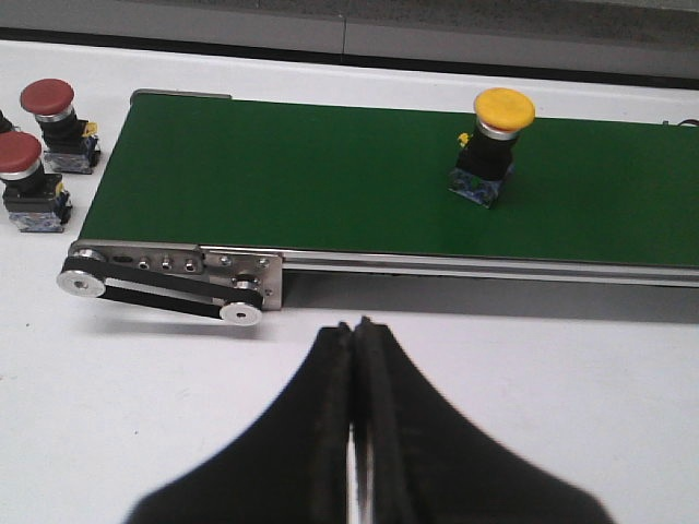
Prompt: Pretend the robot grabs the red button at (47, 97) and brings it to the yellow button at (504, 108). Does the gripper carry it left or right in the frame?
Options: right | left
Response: right

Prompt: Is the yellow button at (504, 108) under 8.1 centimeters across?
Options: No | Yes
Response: Yes

